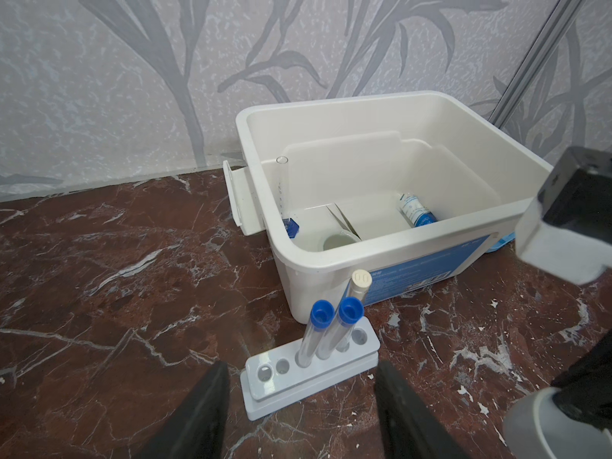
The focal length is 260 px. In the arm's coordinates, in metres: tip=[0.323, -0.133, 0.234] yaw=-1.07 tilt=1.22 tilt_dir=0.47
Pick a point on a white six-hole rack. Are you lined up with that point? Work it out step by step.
White six-hole rack: pixel (310, 367)
Spot straight below the gripper: (283, 448)
Gap right in the picture ≈ 0.024 m
Gap up in the picture ≈ 0.056 m
Picture right, in the arm's axes = (cos(yaw), sin(yaw)) = (cos(-1.07), sin(-1.07)) = (0.480, -0.877)
Picture up, in the arm's axes = (-sin(yaw), cos(yaw)) = (0.877, 0.480)
Move = gap right × picture right + gap up × picture up = 0.024 × (0.480, -0.877) + 0.056 × (0.877, 0.480) = (0.061, 0.006) m
New position = tip + move = (0.323, -0.133) + (0.061, 0.006) = (0.384, -0.127) m
Length of the move = √(0.061² + 0.006²) = 0.061 m
Lined up (within 0.02 m)? 0.061 ≥ 0.02, so no
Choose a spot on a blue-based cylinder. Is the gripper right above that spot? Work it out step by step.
Blue-based cylinder: pixel (282, 186)
Spot straight below the gripper: (283, 448)
Gap right in the picture ≈ -0.014 m
Gap up in the picture ≈ 0.262 m
Picture right, in the arm's axes = (cos(yaw), sin(yaw)) = (cos(-1.07), sin(-1.07)) = (0.480, -0.877)
Picture up, in the arm's axes = (-sin(yaw), cos(yaw)) = (0.877, 0.480)
Move = gap right × picture right + gap up × picture up = -0.014 × (0.480, -0.877) + 0.262 × (0.877, 0.480) = (0.223, 0.138) m
New position = tip + move = (0.323, -0.133) + (0.223, 0.138) = (0.546, 0.005) m
Length of the move = √(0.223² + 0.138²) = 0.262 m
Lined up (within 0.02 m)? 0.262 ≥ 0.02, so no
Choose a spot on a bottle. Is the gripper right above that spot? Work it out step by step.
Bottle: pixel (415, 209)
Spot straight below the gripper: (283, 448)
Gap right in the picture ≈ 0.213 m
Gap up in the picture ≈ 0.296 m
Picture right, in the arm's axes = (cos(yaw), sin(yaw)) = (cos(-1.07), sin(-1.07)) = (0.480, -0.877)
Picture up, in the arm's axes = (-sin(yaw), cos(yaw)) = (0.877, 0.480)
Move = gap right × picture right + gap up × picture up = 0.213 × (0.480, -0.877) + 0.296 × (0.877, 0.480) = (0.362, -0.045) m
New position = tip + move = (0.323, -0.133) + (0.362, -0.045) = (0.685, -0.178) m
Length of the move = √(0.362² + (-0.045)²) = 0.365 m
Lined up (within 0.02 m)? 0.365 ≥ 0.02, so no
